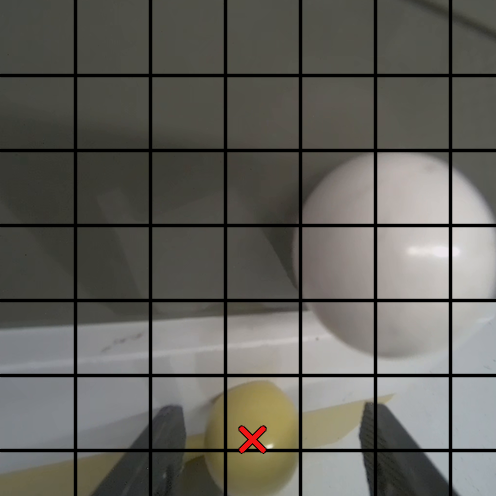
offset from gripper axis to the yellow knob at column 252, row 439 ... left: 0.1 cm / down: 0.4 cm
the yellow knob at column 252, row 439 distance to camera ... 9.2 cm
